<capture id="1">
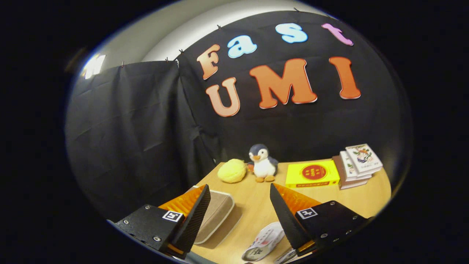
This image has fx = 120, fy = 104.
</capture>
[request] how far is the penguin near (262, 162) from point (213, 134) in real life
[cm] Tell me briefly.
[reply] Around 66.9 cm.
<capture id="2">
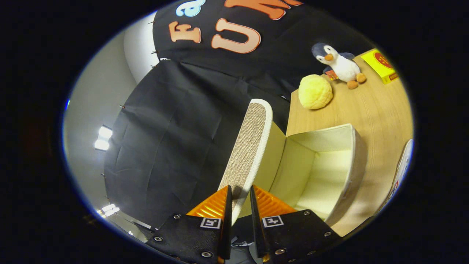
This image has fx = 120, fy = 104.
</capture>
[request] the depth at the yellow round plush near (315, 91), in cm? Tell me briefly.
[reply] Roughly 36.5 cm from the viewpoint.
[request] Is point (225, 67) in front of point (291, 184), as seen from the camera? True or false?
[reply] false
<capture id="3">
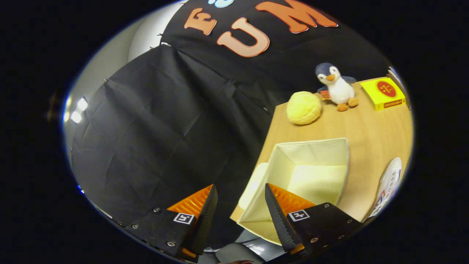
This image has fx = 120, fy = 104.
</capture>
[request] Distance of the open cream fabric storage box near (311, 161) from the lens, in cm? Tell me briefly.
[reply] 31.0 cm from the camera.
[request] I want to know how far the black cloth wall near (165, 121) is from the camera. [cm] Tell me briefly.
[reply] Roughly 68.0 cm from the viewpoint.
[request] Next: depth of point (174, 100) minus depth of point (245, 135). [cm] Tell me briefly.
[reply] -33.8 cm, approximately.
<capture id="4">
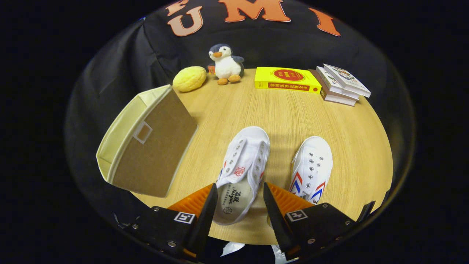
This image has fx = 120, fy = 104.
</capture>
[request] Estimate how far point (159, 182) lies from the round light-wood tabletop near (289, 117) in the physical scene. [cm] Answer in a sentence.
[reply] My estimate is 39.6 cm.
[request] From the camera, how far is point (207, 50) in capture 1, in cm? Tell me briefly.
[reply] Close to 76.7 cm.
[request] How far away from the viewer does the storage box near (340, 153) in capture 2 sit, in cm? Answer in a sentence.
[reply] It's about 26.9 cm away.
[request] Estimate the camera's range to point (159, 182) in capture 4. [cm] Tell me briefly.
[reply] Around 21.9 cm.
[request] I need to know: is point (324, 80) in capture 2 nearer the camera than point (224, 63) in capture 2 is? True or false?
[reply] true
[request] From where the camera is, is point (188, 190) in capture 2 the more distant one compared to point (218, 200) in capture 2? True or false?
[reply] true
